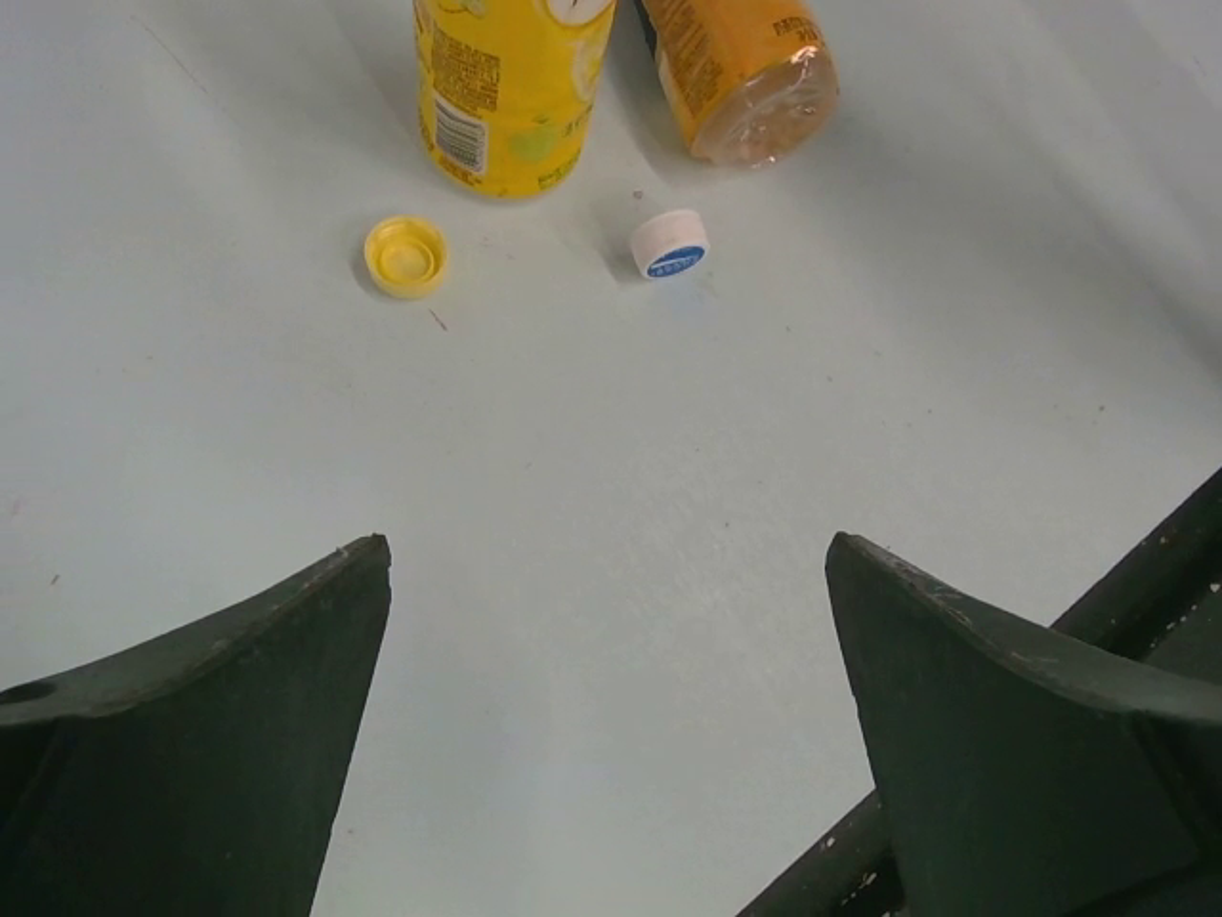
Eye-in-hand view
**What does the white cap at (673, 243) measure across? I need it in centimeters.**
2.9 cm

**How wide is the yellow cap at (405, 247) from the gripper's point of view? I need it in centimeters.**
3.0 cm

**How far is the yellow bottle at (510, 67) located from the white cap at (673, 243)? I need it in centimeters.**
8.6 cm

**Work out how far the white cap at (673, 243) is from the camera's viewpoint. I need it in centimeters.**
28.8 cm

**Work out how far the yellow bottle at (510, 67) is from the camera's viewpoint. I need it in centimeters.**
23.9 cm

